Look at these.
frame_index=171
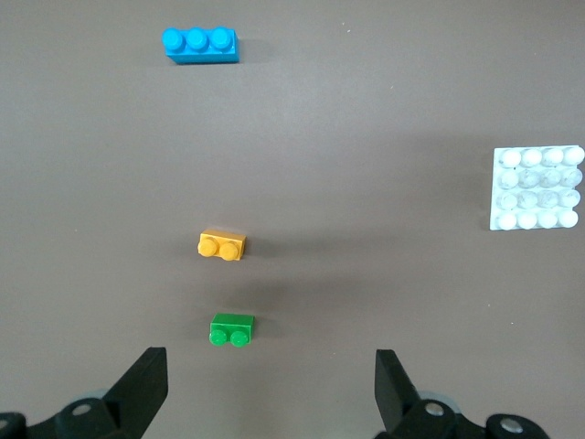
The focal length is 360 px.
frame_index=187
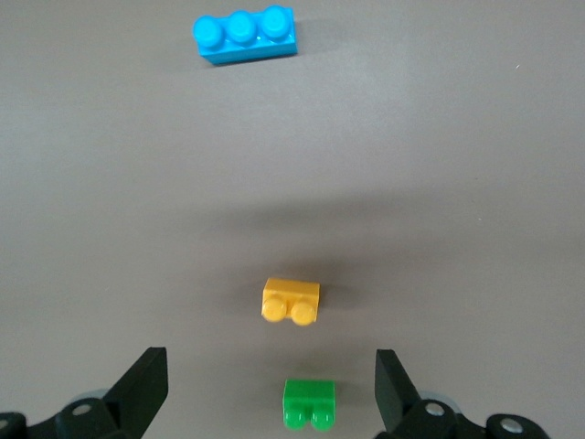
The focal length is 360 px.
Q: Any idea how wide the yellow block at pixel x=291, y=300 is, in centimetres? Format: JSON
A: {"value_cm": 6.2}
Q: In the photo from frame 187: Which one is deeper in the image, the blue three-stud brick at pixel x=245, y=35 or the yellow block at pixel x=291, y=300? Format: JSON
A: {"value": "yellow block"}
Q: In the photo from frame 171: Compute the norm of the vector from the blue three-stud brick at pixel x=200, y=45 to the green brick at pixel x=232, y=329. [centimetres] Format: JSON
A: {"value_cm": 40.8}
